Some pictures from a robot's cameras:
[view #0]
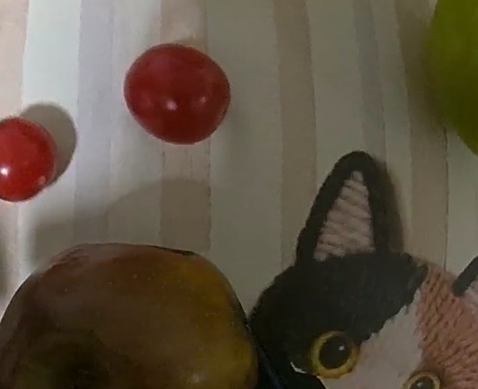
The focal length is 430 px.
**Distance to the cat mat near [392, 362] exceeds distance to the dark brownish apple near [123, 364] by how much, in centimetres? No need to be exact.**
Depth difference is 6 cm.

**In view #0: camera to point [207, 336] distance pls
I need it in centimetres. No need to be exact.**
8 cm or so.

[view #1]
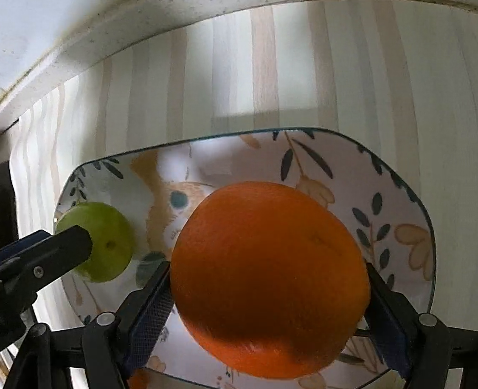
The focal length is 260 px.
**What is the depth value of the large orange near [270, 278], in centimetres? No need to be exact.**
8 cm, roughly.

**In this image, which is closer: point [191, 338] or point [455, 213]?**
Point [455, 213], by the look of it.

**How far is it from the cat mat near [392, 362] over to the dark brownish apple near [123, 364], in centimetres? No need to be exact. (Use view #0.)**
Looks like 10 cm.

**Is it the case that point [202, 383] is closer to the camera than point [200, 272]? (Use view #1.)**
no

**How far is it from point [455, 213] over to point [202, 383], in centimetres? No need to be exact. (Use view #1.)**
It comes to 19 cm.

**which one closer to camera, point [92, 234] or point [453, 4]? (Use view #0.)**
That would be point [453, 4].

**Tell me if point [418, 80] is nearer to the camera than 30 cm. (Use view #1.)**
yes

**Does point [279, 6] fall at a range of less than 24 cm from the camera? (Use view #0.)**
yes

